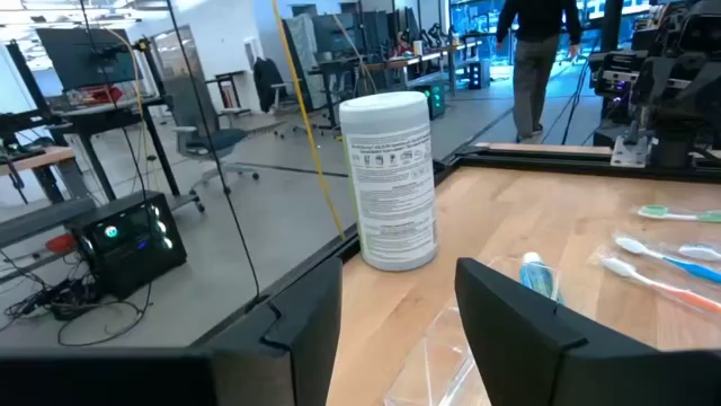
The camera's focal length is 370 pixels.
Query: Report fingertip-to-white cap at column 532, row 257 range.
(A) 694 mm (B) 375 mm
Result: B
